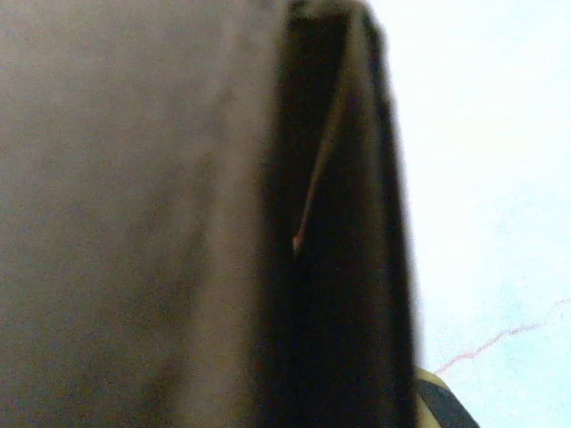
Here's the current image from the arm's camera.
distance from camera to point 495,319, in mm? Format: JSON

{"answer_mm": 170}

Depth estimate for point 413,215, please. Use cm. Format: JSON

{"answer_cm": 18}

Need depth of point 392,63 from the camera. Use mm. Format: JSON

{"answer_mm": 192}

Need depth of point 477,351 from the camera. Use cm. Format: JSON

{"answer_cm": 17}

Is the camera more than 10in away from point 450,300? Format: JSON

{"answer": false}

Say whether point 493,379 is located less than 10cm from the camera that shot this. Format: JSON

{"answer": false}

